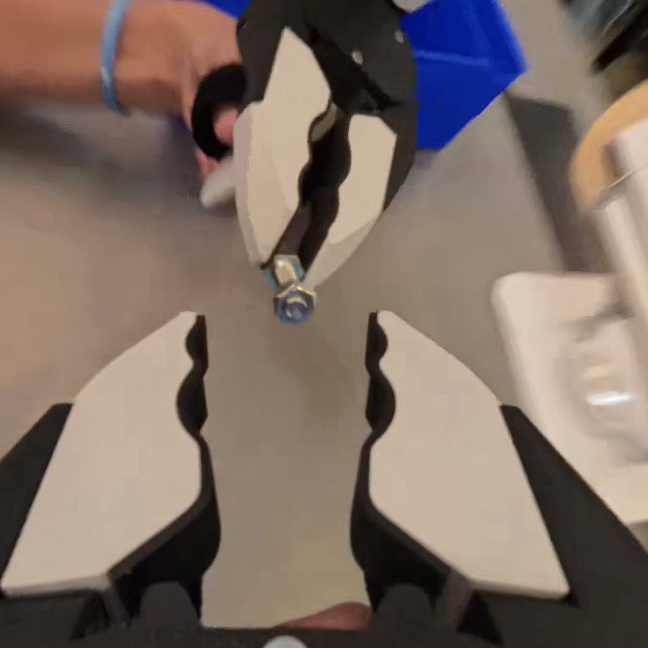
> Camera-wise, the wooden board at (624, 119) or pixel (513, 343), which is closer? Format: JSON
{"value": "wooden board at (624, 119)"}
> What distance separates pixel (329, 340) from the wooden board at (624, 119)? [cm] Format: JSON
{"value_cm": 24.9}
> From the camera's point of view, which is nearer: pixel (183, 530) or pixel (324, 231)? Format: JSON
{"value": "pixel (183, 530)"}
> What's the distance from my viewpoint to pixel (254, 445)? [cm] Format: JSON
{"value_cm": 29.9}
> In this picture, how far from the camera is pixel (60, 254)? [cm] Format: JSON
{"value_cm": 30.4}
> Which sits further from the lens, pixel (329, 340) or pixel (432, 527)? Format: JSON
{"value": "pixel (329, 340)"}
